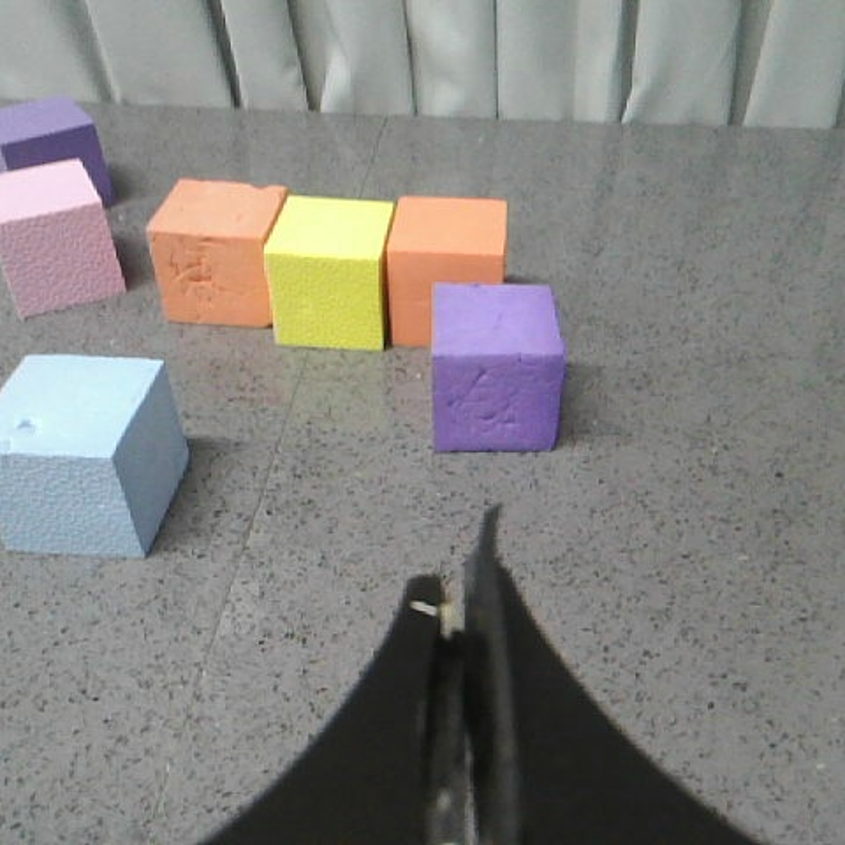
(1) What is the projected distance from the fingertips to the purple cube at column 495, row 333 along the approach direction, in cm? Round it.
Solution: Approximately 28 centimeters
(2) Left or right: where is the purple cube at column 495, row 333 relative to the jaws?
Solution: Right
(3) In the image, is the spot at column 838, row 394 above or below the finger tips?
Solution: Above
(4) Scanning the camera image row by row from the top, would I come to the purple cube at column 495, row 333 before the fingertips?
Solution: Yes
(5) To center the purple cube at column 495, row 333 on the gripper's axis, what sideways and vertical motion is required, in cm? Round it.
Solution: Right by 2 centimeters / down by 4 centimeters
